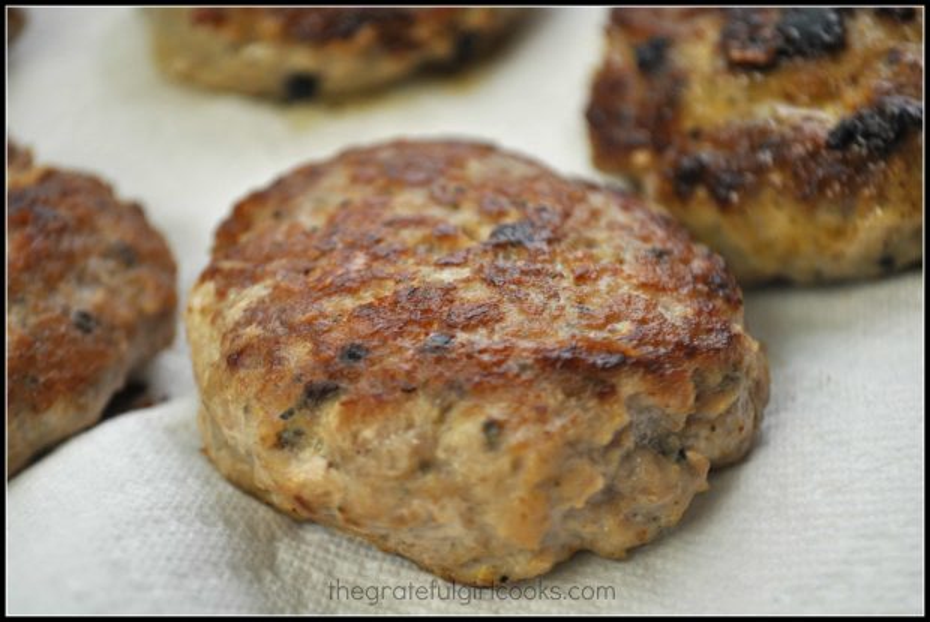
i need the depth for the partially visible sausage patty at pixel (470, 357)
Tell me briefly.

Approximately 19.2 cm.

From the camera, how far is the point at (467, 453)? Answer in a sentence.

I'd say 18.7 cm.

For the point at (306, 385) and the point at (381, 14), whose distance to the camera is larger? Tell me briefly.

The point at (381, 14), by depth.

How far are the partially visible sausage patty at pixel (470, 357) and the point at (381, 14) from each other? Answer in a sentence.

I'd say 10.2 cm.

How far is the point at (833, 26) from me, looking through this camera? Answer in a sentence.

The point at (833, 26) sits about 23.2 cm away.

